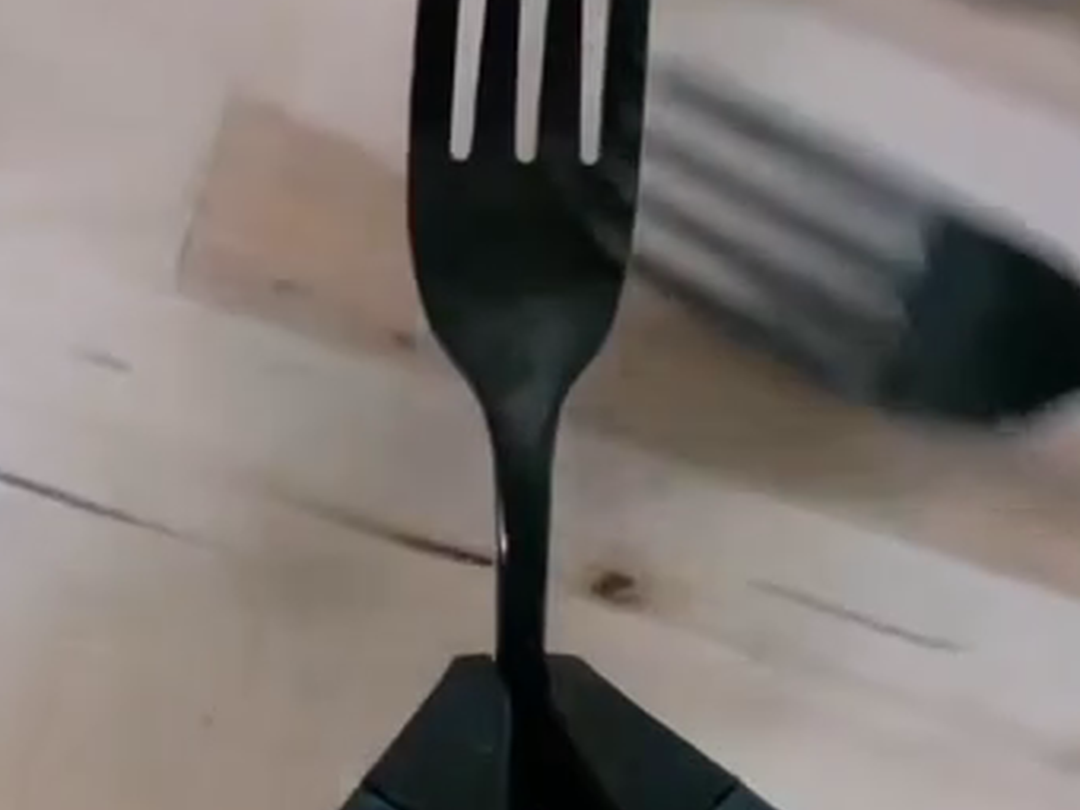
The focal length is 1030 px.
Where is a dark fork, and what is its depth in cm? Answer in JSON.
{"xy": [913, 303], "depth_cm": 11.9}
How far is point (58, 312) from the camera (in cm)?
11.6
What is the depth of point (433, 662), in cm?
12.4
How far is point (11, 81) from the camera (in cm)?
11.3
